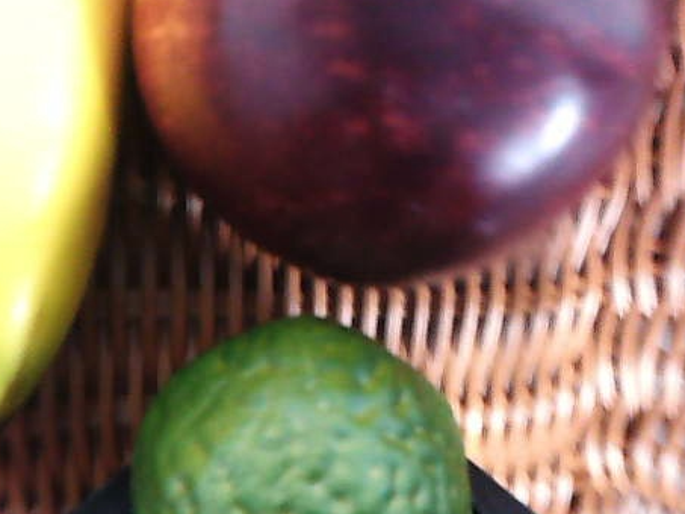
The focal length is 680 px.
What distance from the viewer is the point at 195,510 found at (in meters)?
0.074

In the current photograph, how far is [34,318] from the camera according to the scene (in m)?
0.093

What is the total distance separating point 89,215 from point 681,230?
0.370 ft

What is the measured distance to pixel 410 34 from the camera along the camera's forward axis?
0.238 ft

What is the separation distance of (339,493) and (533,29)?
53mm

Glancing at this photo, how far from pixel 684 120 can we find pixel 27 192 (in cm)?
11.7

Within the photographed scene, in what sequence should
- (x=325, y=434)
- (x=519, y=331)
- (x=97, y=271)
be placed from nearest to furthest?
1. (x=325, y=434)
2. (x=97, y=271)
3. (x=519, y=331)

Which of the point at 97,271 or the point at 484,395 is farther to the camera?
the point at 484,395

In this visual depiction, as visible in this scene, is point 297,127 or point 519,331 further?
point 519,331

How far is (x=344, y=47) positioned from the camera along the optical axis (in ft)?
0.242

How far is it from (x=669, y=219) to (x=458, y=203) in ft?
0.272

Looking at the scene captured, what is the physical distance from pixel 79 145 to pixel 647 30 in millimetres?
70

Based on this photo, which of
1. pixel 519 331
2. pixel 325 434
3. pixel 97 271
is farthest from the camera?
pixel 519 331

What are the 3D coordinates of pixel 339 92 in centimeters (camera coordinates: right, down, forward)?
(0.0, -1.8, 7.5)

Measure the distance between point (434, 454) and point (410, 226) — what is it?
2.8 cm

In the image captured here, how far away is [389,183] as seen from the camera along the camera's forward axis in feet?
0.256

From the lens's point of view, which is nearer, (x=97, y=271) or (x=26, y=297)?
(x=26, y=297)

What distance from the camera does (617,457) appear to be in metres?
0.154

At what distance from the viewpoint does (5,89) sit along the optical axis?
0.283 feet

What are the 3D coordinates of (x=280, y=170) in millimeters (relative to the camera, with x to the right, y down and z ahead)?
(-7, -10, 82)

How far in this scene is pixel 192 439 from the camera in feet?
0.261

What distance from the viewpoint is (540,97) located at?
75 millimetres

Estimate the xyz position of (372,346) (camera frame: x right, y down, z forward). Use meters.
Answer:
(0.004, 0.012, 0.093)
